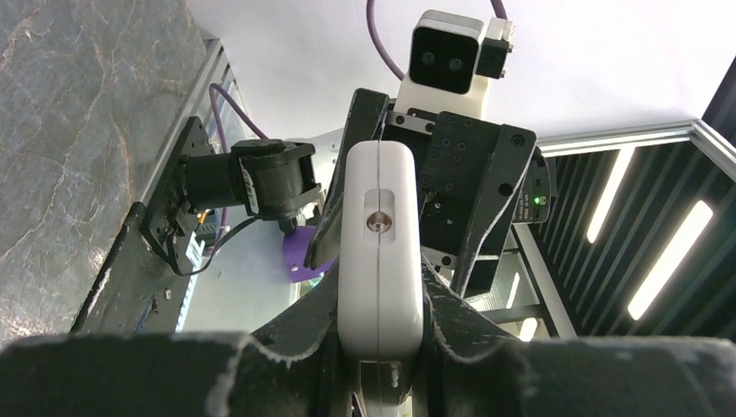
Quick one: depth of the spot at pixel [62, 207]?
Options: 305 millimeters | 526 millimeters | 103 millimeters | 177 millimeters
305 millimeters
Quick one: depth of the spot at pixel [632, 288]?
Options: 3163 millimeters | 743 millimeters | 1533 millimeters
3163 millimeters
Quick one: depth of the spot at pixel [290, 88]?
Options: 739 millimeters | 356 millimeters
739 millimeters
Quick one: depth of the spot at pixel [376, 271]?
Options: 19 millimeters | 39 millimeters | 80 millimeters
80 millimeters
